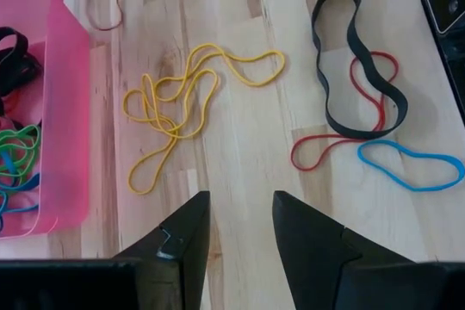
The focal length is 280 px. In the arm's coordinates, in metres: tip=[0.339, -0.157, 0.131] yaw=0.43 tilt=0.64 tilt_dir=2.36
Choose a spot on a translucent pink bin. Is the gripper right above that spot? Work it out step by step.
Translucent pink bin: pixel (53, 102)
Where the gripper would land: (275, 217)
Error right in the image ≈ -0.196 m
Error up in the image ≈ 0.106 m
Image right, in the arm's axes = (cos(yaw), sin(yaw)) = (cos(0.43), sin(0.43)) = (0.909, 0.417)
Image up, in the arm's axes = (-sin(yaw), cos(yaw)) = (-0.417, 0.909)
Move = error right × image right + error up × image up = -0.196 × (0.909, 0.417) + 0.106 × (-0.417, 0.909) = (-0.222, 0.015) m
Target = tip + move = (0.339, -0.157) + (-0.222, 0.015) = (0.117, -0.142) m
Distance to move = √((-0.222)² + 0.015²) = 0.223 m
Lined up (within 0.02 m)? 0.223 ≥ 0.02, so no
